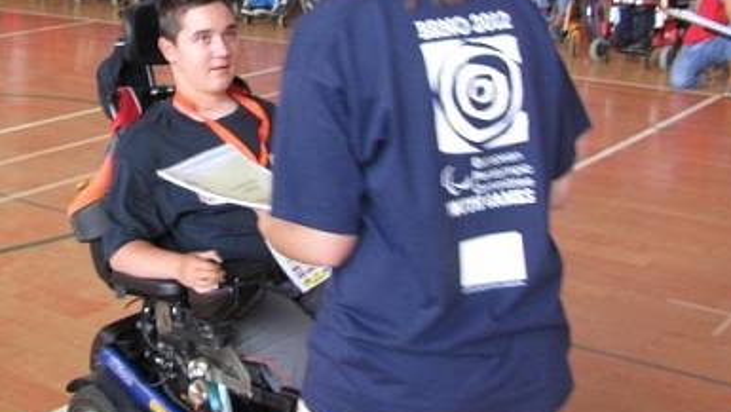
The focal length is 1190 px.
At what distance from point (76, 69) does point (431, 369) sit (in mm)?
7628

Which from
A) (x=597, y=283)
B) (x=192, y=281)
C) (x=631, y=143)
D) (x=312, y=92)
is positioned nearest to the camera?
(x=312, y=92)

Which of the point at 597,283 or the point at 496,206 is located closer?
the point at 496,206

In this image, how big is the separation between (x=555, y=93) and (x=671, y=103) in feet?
21.4

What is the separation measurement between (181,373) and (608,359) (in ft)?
5.55

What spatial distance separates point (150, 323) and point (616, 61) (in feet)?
23.9

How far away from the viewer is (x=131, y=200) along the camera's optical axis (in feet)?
8.30

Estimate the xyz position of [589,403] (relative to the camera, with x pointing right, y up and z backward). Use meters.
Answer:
(0.64, -0.57, -3.54)

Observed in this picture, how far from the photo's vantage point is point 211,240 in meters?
2.56

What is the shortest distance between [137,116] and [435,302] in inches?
58.3

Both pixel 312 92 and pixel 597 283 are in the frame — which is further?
pixel 597 283

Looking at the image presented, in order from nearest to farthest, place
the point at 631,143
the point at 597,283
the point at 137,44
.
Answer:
the point at 137,44 → the point at 597,283 → the point at 631,143

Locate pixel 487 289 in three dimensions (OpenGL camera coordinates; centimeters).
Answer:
(15, -10, -152)

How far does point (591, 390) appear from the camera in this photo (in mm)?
3625

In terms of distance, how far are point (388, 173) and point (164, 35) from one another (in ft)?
4.54

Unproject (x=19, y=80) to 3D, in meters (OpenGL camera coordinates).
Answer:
(-2.44, 0.88, -8.25)

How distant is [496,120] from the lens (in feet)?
4.95

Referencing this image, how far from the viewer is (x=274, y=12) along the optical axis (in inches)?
441

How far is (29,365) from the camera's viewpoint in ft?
12.1

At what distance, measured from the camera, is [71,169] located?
5936mm

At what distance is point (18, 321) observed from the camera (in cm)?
401

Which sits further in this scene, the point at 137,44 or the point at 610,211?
the point at 610,211

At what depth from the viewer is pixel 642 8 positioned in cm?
916
